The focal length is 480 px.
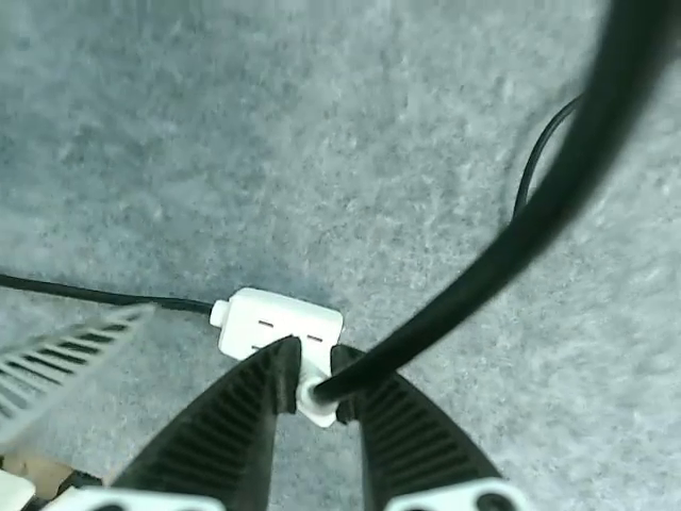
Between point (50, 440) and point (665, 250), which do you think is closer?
point (665, 250)

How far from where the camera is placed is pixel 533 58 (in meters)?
0.194

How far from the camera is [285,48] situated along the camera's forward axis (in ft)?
0.646

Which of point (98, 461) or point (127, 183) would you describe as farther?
point (98, 461)

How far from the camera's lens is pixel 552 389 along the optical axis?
220mm

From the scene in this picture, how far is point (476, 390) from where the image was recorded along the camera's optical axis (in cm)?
22.2

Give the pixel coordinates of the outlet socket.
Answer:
[267,320]

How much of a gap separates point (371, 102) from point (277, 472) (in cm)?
17.9

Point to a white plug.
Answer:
(310, 411)

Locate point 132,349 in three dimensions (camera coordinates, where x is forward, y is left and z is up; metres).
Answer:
(0.226, 0.103, -0.044)

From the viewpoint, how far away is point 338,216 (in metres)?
0.209

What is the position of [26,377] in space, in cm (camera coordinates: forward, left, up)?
(12.1, 8.2, -3.0)

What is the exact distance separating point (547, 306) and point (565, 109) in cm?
8.3

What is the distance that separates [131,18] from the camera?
197mm

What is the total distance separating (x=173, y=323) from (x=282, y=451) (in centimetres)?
8.1

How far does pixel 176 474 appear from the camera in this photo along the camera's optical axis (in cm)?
7.9

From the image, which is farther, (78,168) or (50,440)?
(50,440)

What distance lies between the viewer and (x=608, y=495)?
230mm

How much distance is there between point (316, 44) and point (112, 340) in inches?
5.38

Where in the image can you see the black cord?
(553,181)
